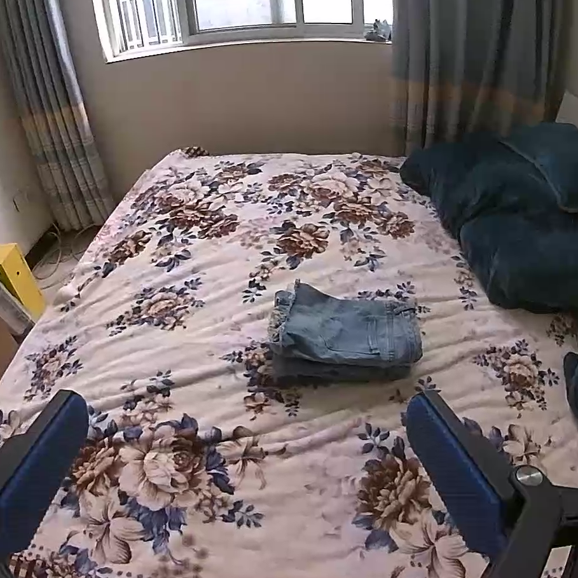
In the real world, how long is the pants? A rough figure will do. Tell me briefly. Answer: The length of the pants is about 338mm.
Please tell me the depth of the pants as seen from the camera. A rough figure will do. Tell me briefly. Answer: The pants lie at roughly 810mm from the camera.
For this image, determine the depth of the bed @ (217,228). A rough figure will do. Tell me briefly. Answer: The camera depth at the bed is 1290mm.
